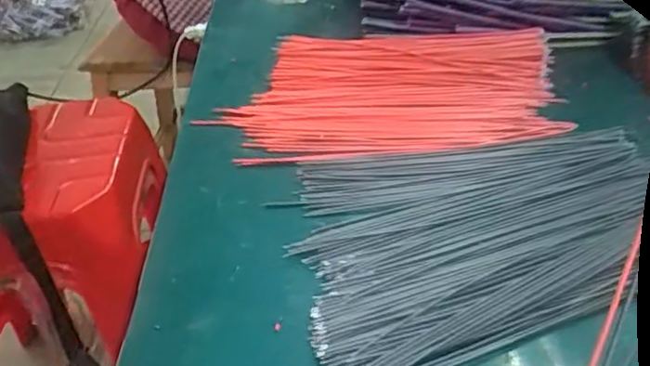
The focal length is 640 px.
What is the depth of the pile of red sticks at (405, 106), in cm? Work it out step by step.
Edge pixels: (190, 123), (551, 92)
Actual size ~ 22.7 cm
Apparent size = sqrt((551 - 190)**2 + (123 - 92)**2) = 362 px
Distance = focal length * actual size / apparent size = 640 * 22.7 / 362 = 40.1 cm
